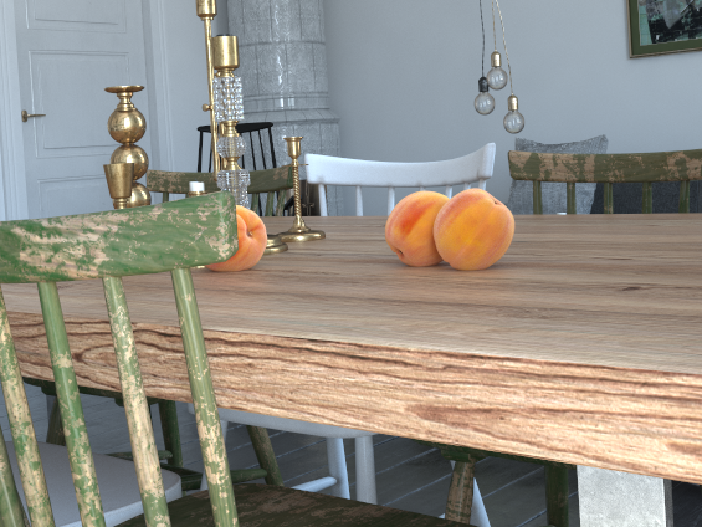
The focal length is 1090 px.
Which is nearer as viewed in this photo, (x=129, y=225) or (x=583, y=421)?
(x=583, y=421)

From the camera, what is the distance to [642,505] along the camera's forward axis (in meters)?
0.92

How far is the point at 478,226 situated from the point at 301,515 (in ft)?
1.28

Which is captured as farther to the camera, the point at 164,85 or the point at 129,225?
the point at 164,85

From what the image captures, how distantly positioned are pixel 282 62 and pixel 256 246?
5427mm

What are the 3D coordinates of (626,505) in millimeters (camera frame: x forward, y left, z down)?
(934, -231, 201)

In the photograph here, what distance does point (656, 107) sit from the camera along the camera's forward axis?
5.60 metres

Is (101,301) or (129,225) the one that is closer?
(129,225)

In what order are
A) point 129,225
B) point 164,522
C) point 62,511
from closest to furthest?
point 129,225
point 164,522
point 62,511

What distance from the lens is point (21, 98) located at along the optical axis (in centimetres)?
596

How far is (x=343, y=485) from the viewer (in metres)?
2.20

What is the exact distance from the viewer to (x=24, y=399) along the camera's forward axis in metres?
0.92

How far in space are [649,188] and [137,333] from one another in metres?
1.11

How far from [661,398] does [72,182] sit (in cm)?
591

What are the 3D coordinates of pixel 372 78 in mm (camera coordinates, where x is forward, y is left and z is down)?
(6814, -133, -1162)

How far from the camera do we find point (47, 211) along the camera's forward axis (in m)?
6.12

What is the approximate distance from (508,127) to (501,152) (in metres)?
2.55

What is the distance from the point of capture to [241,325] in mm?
867

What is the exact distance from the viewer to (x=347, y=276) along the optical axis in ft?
3.89

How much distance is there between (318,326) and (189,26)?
6.19 m

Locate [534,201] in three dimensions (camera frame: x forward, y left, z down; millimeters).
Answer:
(1870, -316, -106)

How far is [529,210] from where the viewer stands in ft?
17.5

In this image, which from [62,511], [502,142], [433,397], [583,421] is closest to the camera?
[583,421]
